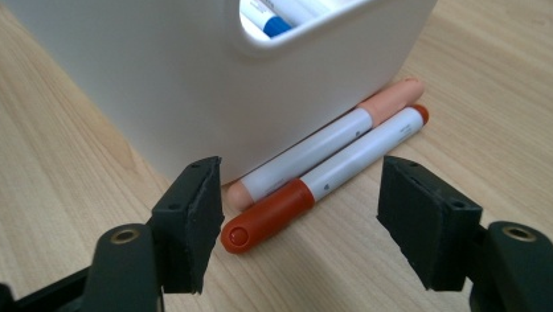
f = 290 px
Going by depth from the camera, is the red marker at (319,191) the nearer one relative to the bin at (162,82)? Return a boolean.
False
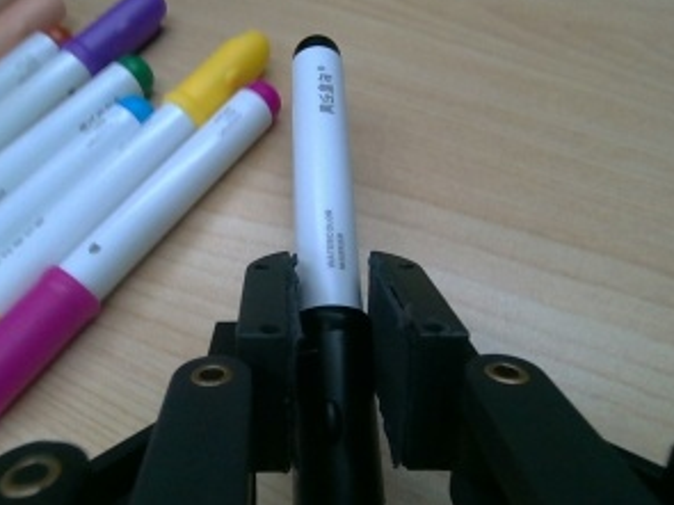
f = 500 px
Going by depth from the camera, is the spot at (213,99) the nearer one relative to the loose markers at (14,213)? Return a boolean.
False
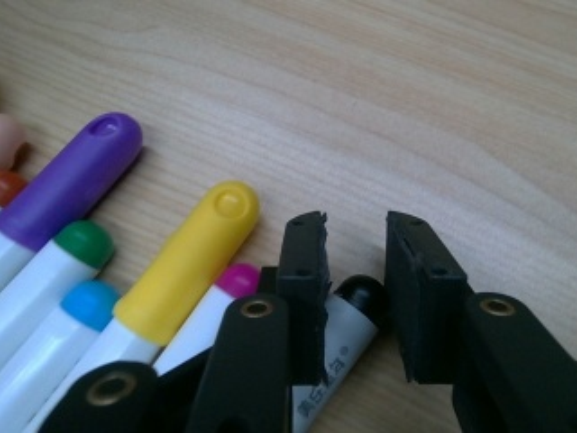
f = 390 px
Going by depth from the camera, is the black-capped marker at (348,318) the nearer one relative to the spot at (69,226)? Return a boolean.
True
